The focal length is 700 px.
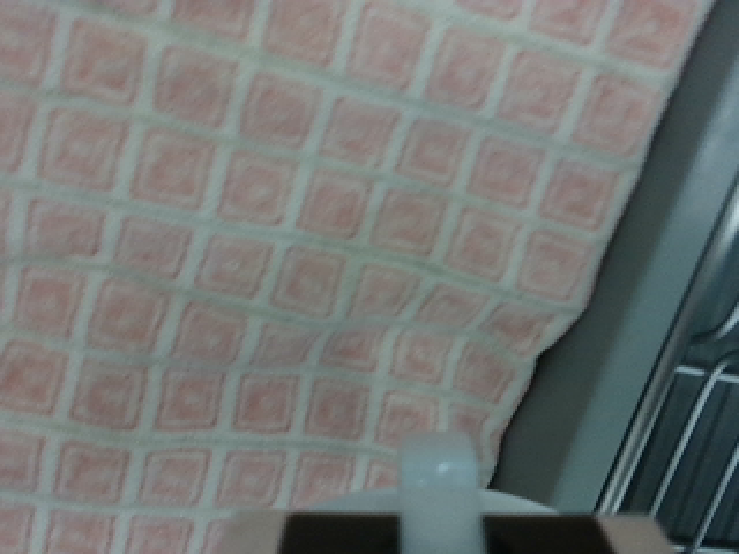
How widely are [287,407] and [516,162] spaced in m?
0.10

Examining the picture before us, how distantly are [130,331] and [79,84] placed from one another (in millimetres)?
66

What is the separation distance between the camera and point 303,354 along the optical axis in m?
0.21

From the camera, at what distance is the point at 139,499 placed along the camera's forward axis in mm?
206

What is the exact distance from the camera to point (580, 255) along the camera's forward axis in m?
0.21

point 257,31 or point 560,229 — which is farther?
point 560,229

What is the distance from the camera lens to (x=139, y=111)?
0.593 ft

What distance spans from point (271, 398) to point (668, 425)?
198 mm

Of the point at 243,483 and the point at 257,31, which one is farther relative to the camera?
the point at 243,483

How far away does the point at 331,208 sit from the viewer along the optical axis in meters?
0.20

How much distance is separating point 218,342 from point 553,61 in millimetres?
121

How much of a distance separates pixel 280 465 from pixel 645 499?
19.4 cm

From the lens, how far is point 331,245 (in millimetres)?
200

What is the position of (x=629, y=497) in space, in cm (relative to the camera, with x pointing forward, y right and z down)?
(32.6, 11.4, 10.2)

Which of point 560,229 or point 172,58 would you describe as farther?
point 560,229

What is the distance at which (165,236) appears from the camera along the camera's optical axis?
0.629 feet

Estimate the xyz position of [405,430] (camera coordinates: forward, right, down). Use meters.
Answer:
(0.220, 0.007, 0.048)

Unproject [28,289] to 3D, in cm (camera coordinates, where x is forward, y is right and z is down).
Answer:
(19.2, -9.5, 0.4)

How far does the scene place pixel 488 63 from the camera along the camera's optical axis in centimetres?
19.0

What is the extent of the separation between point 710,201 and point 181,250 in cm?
14.5

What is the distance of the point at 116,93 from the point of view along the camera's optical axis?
0.18 m
